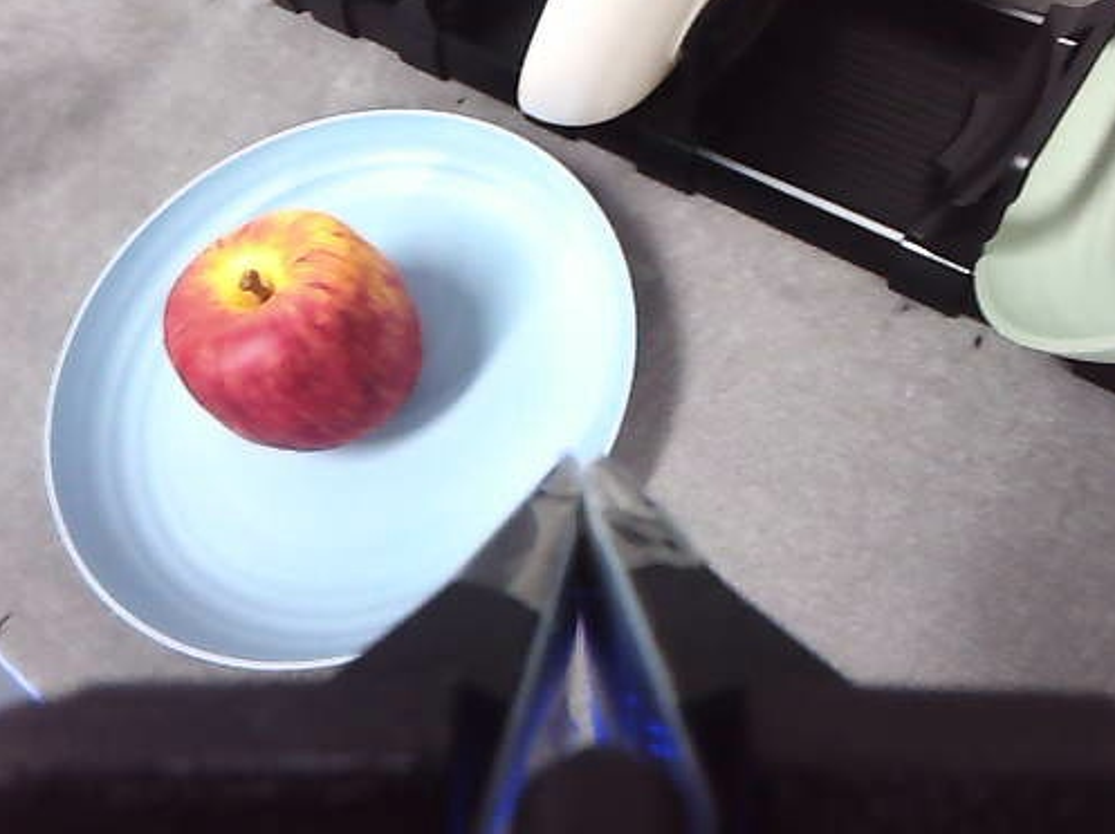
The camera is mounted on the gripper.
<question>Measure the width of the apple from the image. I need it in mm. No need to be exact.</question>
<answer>The apple: about 68 millimeters.</answer>
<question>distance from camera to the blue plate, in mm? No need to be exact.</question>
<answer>It's roughly 324 millimeters from the lens.</answer>
